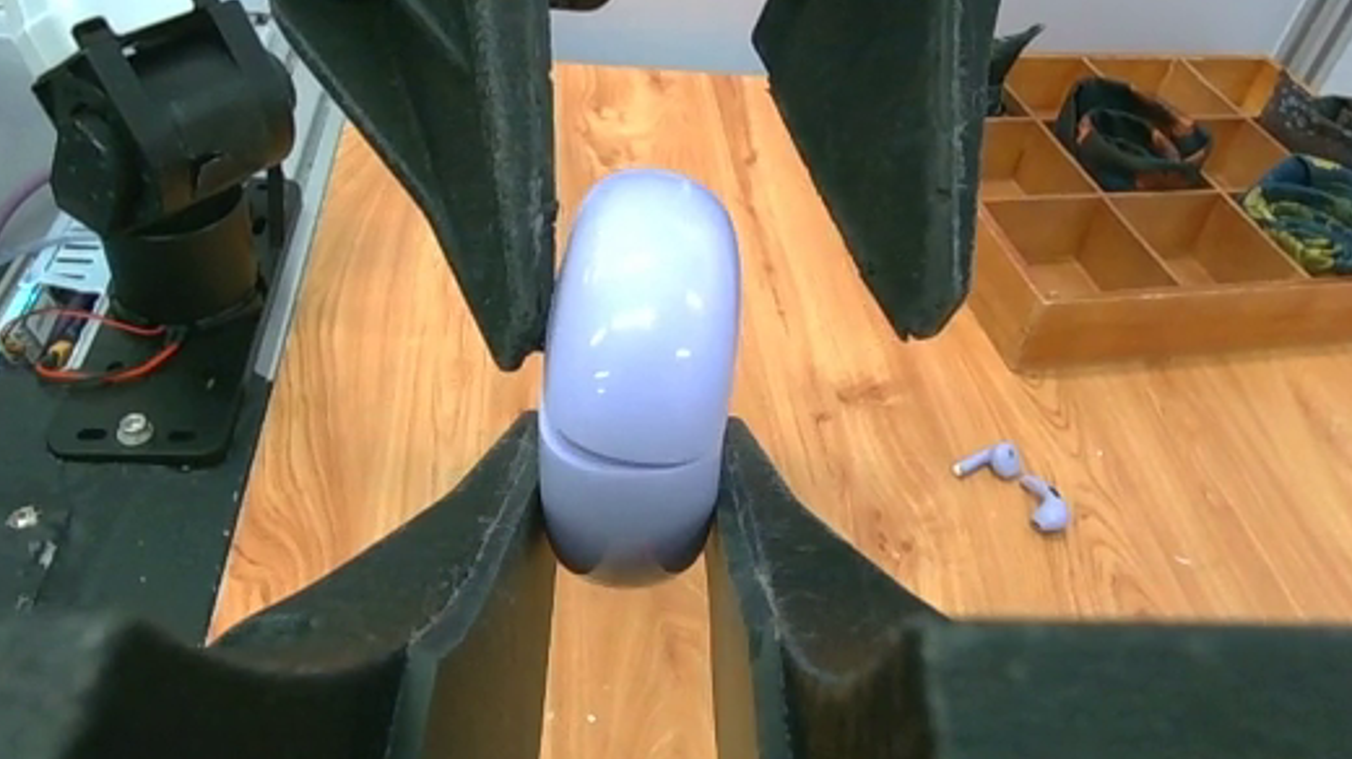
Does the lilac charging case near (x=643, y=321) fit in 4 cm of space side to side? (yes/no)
yes
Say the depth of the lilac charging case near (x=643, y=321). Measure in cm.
11
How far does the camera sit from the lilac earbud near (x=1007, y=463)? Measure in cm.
48
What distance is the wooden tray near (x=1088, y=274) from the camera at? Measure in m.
0.60
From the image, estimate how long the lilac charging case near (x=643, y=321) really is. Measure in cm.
5
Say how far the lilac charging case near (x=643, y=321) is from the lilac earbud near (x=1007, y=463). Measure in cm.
41
